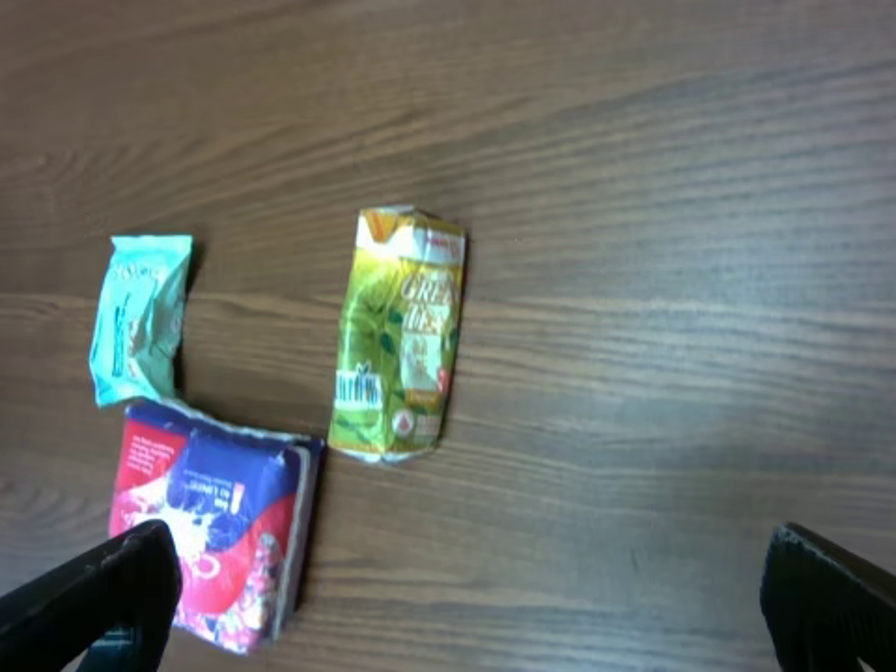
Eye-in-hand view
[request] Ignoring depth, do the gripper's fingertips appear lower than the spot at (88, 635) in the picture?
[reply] No.
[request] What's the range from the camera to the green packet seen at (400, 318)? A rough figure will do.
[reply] Estimated at 0.33 meters.
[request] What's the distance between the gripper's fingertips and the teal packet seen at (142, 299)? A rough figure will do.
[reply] 0.41 meters in a straight line.
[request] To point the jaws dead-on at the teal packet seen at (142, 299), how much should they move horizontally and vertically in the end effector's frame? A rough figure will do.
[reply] The sideways and vertical offset from the gripper's axis to the teal packet seen at (142, 299) is 0.23 meters to the left and 0.08 meters down.
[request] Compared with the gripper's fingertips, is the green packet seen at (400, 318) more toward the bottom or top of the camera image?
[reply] The green packet seen at (400, 318) is closer to the top edge than the gripper's fingertips.
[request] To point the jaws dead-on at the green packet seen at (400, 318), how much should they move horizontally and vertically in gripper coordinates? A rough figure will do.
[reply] Go 0.04 meters to the left and 0.06 meters down.
